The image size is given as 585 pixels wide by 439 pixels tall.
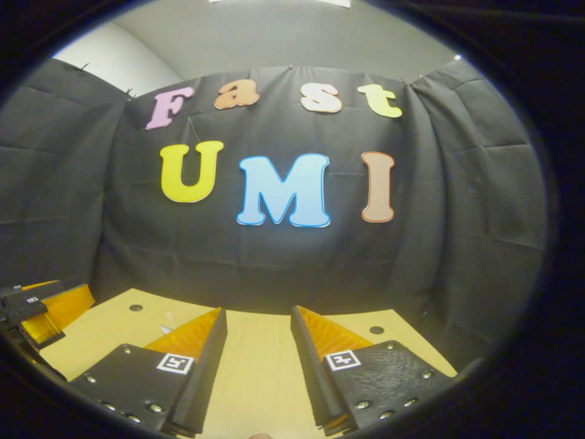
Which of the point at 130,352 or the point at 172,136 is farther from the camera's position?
the point at 172,136

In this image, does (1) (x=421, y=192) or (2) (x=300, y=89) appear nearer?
(1) (x=421, y=192)

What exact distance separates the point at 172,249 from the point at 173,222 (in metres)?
0.14

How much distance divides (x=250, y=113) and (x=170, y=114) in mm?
485

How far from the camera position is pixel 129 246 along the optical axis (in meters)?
0.73

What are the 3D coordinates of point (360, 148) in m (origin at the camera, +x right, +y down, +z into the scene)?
(0.302, -0.339, 0.753)

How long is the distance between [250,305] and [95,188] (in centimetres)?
108.1

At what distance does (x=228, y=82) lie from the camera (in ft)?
2.66

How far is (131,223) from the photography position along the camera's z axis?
736 mm

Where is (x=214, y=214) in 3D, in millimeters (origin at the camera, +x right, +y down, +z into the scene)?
(-319, -23, 762)

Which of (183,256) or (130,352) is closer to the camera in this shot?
(130,352)

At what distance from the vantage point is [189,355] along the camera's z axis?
67mm

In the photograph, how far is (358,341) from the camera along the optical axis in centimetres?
8.9

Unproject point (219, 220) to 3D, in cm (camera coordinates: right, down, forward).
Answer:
(-29.6, 0.3, 76.0)

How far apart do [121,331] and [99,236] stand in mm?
733

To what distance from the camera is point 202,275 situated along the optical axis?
0.74 meters

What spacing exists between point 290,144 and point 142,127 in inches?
34.00

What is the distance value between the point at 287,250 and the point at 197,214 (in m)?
0.42

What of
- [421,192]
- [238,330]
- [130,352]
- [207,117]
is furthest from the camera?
[207,117]

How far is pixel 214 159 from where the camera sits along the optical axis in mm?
779

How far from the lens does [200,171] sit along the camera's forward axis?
77.8 cm

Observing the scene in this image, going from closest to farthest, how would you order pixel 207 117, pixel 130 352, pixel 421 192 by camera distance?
pixel 130 352
pixel 421 192
pixel 207 117

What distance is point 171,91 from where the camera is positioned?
0.79 m
